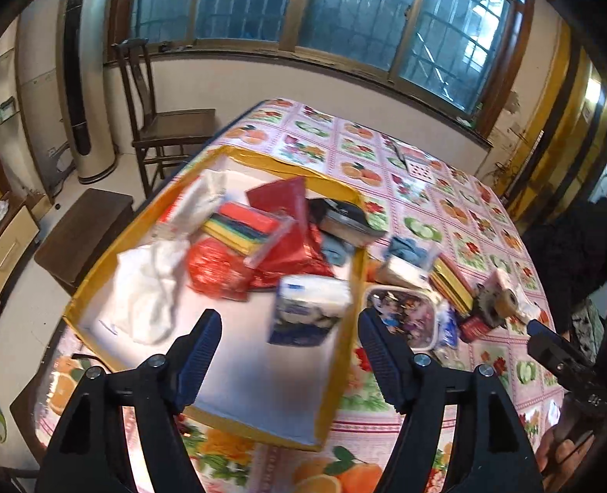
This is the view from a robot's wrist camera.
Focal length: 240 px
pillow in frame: NO
viewer distance to the blue-and-white tissue pack (millimeters): 163
crumpled white cloth position in the image: (x=150, y=286)
